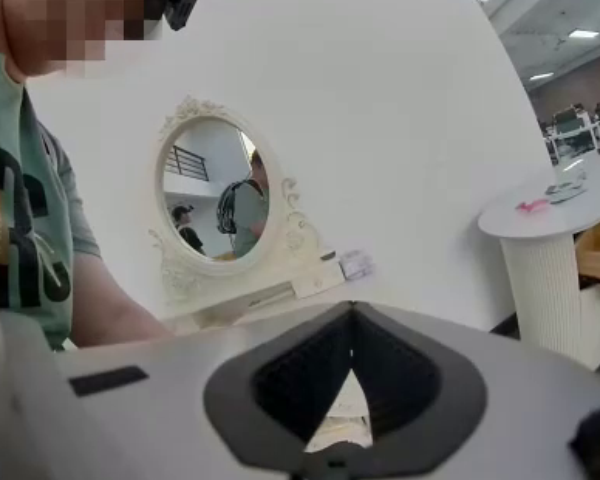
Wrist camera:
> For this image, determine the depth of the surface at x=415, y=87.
~804 mm
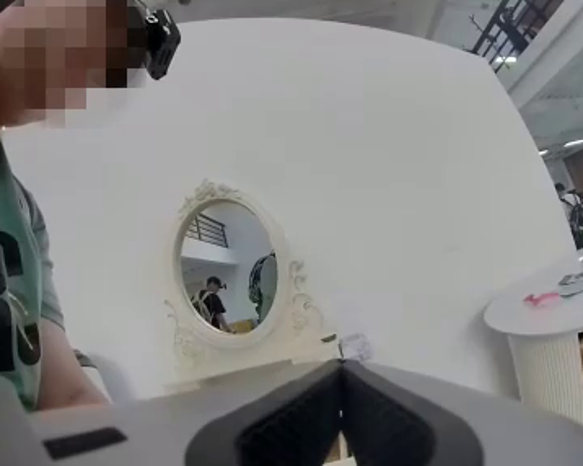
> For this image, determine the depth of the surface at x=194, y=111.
~1203 mm
